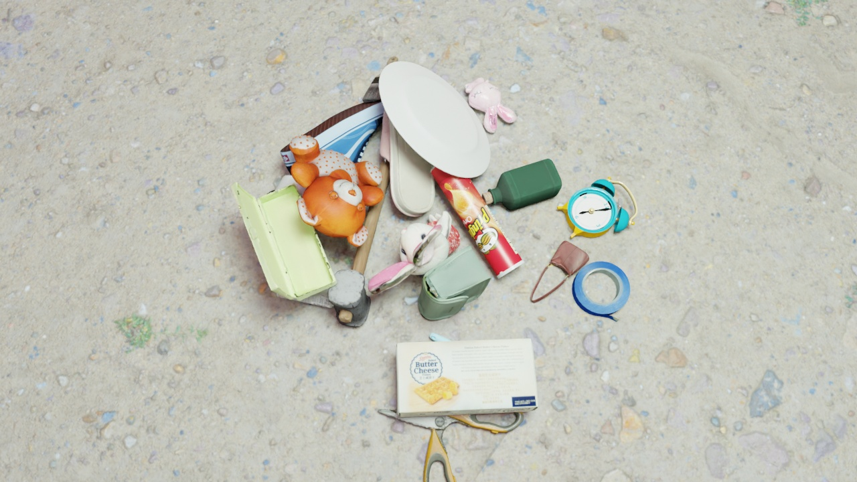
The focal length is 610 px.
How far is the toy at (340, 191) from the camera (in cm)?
95.5
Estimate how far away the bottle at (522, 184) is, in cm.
105.8
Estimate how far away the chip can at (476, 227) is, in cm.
102.4
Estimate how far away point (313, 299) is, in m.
0.981
